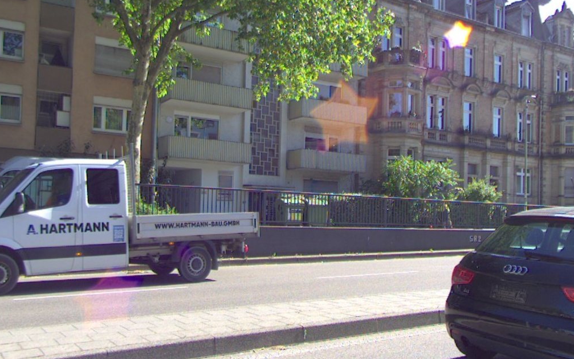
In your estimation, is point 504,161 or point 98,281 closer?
point 98,281

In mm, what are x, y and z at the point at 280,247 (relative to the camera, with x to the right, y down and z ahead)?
(-220, 1913, 16349)

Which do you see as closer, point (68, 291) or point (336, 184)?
point (68, 291)

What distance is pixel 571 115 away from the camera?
151ft

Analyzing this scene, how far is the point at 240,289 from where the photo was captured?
8976 mm

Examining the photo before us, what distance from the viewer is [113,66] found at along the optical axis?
27180mm

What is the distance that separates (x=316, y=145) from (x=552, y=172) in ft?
79.1

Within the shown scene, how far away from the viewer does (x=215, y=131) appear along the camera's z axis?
98.6ft

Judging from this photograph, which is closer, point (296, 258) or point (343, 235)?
point (296, 258)

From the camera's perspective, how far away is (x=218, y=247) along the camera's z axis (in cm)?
1139

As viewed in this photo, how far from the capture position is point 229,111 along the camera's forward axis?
1202 inches

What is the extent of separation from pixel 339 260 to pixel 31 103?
56.2 feet

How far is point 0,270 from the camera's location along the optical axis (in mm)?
9290

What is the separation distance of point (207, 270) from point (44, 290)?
3.80 m

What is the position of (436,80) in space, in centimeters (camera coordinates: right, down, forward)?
(1029, -660, 3970)

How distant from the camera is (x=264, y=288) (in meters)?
9.28

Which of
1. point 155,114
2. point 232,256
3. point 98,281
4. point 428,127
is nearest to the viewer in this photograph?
point 98,281

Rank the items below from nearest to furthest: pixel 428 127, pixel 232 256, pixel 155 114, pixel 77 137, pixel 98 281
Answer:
pixel 98 281 < pixel 232 256 < pixel 77 137 < pixel 155 114 < pixel 428 127

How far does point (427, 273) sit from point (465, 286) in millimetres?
447

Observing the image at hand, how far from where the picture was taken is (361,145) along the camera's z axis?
35420 mm

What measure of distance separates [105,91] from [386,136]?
1709 centimetres

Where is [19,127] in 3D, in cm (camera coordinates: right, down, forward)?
(-1203, -222, 2456)

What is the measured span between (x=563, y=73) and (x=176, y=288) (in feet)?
156
